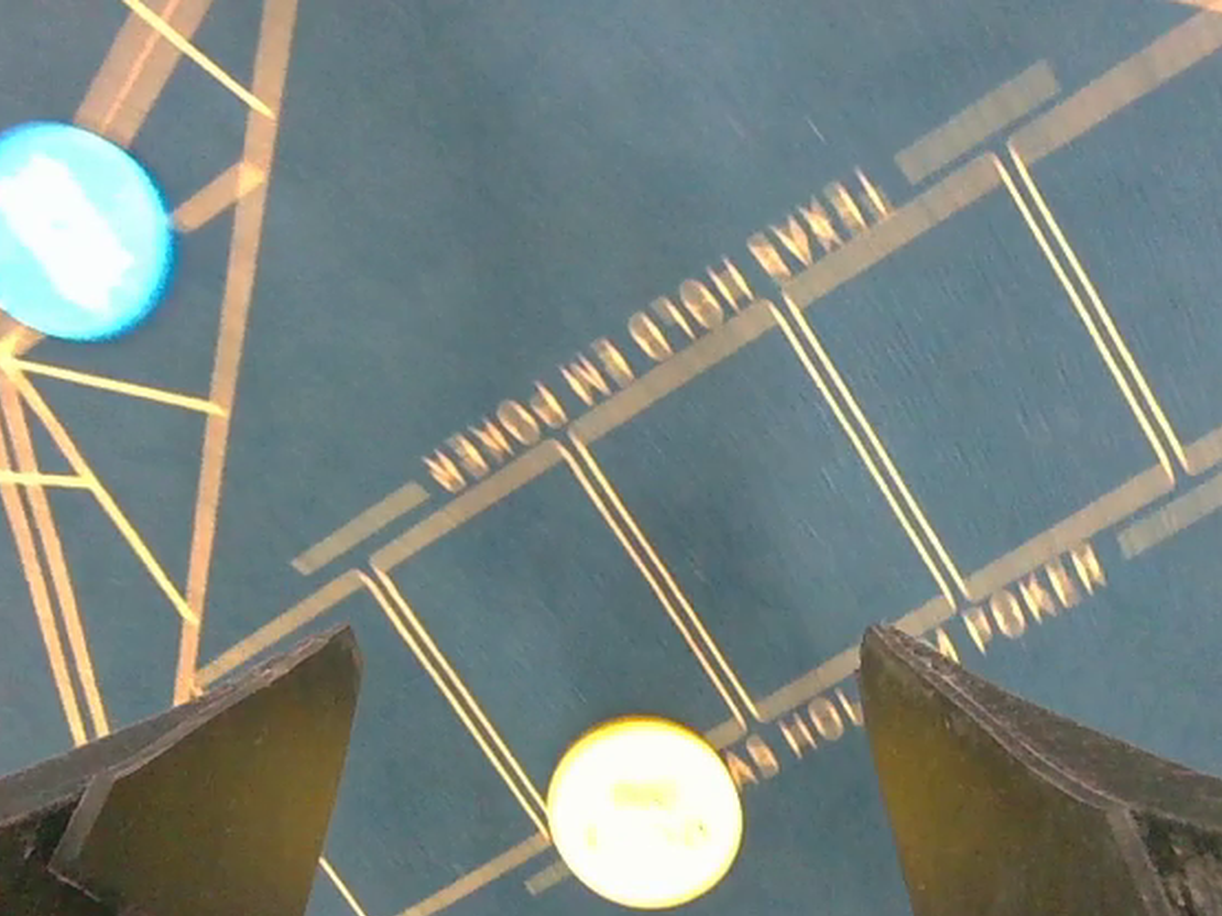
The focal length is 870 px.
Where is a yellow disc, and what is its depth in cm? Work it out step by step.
Position in the image: (644, 798)
Endpoints: (549, 813), (740, 813)
Size in pixels = 740 - 549 = 191 px
Physical size ≈ 5.1 cm
Depth = focal length · physical size / size in pixels = 870 · 5.1 / 191 = 23.2 cm
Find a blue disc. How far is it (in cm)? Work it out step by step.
Position in the image: (67, 241)
Endpoints: (66, 124), (66, 337)
Size in pixels = 337 - 124 = 213 px
Physical size ≈ 5.2 cm
Depth = focal length · physical size / size in pixels = 870 · 5.2 / 213 = 21.2 cm
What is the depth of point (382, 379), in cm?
22.1
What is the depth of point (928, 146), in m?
0.206
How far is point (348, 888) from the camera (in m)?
0.244
